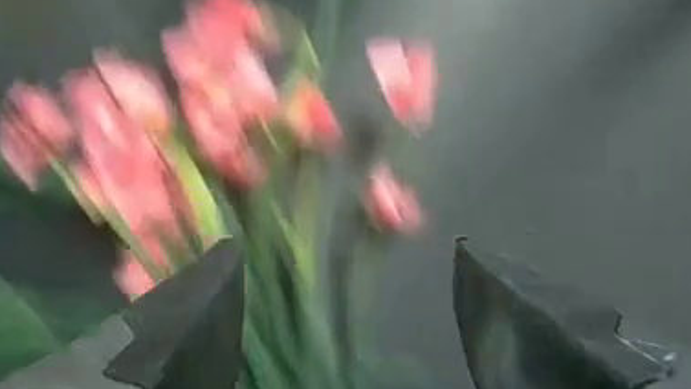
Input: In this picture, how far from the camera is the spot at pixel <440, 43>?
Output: ~32.5 cm
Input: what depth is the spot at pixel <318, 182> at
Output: ~27.8 cm
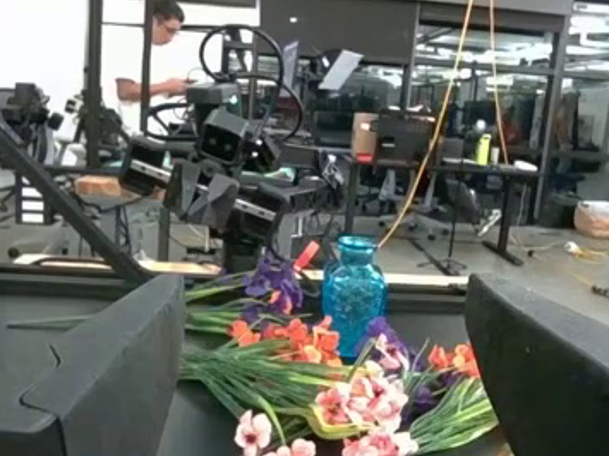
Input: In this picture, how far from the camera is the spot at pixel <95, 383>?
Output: ~6.7 cm
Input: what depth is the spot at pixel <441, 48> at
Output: ~461.0 cm
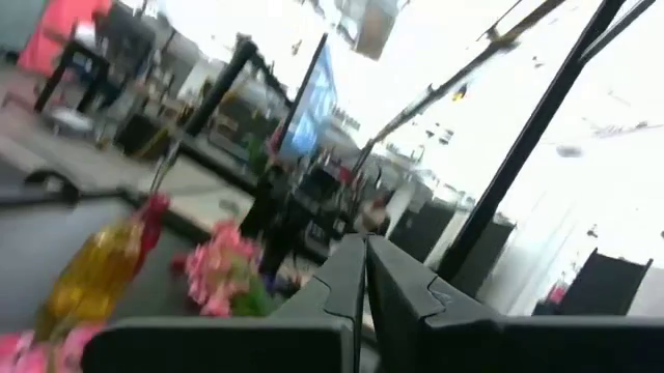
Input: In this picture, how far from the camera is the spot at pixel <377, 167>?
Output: ~495.6 cm
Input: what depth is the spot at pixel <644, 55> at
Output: ~307.6 cm
